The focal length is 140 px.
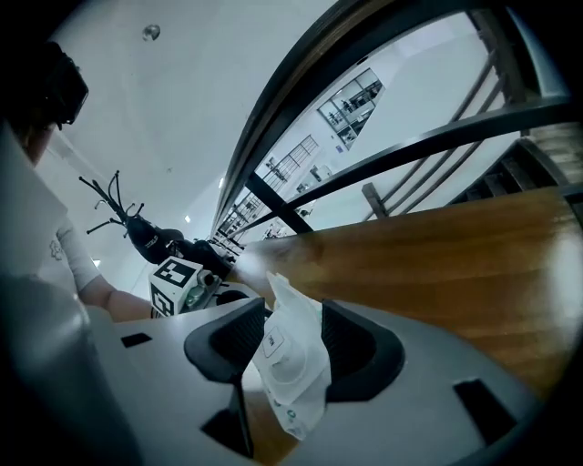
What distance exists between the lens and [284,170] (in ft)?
19.016

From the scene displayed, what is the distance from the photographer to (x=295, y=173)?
595.8 cm

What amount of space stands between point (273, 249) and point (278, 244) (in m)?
0.024

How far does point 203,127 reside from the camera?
9.654ft

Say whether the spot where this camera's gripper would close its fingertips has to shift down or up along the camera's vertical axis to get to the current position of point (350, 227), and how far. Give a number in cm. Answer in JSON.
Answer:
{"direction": "up", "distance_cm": 6.3}

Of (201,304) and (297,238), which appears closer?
(201,304)

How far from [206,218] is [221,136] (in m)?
3.229

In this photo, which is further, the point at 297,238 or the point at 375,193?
the point at 375,193

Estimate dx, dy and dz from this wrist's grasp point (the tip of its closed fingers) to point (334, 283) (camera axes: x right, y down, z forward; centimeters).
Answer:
(7.1, 2.5, 9.1)

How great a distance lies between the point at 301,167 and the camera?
6.078 metres

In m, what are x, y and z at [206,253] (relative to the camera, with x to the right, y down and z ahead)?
(-0.732, 0.182, 1.060)

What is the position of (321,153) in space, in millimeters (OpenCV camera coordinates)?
(1468, -4043, 6447)

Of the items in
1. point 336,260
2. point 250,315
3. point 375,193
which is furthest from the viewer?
point 375,193

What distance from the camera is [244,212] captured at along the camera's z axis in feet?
17.599

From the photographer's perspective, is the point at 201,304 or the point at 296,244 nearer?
the point at 201,304

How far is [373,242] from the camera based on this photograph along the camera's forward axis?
0.629 ft

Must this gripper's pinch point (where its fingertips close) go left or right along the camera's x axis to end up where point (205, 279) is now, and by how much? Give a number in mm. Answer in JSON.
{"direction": "left", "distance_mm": 133}

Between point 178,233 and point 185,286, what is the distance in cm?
66.5

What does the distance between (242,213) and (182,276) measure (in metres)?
5.549

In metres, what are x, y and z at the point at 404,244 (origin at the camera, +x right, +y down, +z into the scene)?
(0.146, 0.016, 0.153)

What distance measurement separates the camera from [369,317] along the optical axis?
5.9 cm

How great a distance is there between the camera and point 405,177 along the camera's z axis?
1.319 m

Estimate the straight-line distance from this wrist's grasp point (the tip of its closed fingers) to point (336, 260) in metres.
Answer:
0.145

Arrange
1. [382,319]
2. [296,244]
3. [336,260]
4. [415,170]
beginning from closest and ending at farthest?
[382,319] → [336,260] → [296,244] → [415,170]

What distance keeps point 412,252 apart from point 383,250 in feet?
0.131

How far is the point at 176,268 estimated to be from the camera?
179 mm

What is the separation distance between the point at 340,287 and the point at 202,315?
0.177 metres
